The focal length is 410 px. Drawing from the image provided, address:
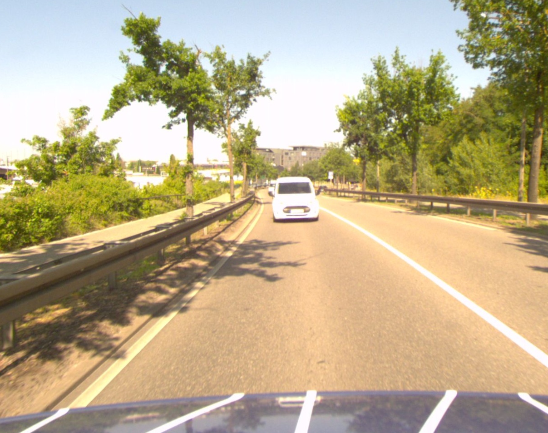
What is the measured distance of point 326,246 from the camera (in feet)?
35.1

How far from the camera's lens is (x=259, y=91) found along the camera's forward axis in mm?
24781

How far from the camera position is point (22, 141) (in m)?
18.2

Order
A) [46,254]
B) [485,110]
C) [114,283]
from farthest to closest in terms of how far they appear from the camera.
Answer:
[485,110] → [46,254] → [114,283]

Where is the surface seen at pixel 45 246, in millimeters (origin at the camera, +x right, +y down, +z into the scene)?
(-5420, 686, 10632)

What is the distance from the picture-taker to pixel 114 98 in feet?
36.3

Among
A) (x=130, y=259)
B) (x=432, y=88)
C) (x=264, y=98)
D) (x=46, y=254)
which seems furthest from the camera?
(x=264, y=98)

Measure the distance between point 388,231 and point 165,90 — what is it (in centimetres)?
800

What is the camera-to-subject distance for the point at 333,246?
35.3 ft

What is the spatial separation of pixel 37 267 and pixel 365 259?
6500mm

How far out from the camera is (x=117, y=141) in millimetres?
20376

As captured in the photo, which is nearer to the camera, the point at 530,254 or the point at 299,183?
the point at 530,254

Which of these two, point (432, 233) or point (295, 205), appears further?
point (295, 205)

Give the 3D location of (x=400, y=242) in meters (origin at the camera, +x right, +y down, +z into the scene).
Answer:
(3.45, 0.68, 10.96)

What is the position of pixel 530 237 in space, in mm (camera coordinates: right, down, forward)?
(6681, 546, 10208)

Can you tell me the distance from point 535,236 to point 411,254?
4.16 metres

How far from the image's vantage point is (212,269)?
27.2ft

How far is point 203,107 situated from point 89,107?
31.5ft

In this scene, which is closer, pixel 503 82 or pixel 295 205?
pixel 503 82

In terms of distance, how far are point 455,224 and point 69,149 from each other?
53.8 ft

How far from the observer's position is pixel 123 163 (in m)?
20.0

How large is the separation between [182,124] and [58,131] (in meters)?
8.88

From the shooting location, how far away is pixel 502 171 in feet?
102
